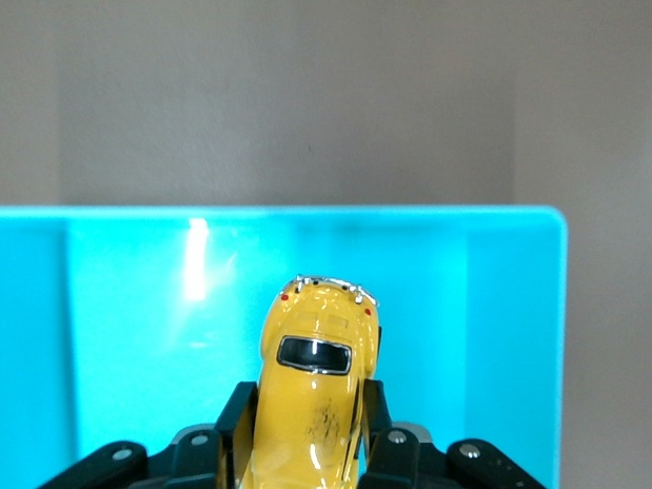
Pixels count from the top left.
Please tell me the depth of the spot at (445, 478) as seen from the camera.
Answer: Around 10.4 cm.
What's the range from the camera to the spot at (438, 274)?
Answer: Around 31.8 cm.
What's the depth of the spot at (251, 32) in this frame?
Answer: Around 29.0 cm.
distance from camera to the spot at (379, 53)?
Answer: Around 30.3 cm.
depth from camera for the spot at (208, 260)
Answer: Around 29.5 cm.
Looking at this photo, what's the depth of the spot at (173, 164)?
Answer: Around 28.7 cm.
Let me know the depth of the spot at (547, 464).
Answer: Around 24.1 cm.
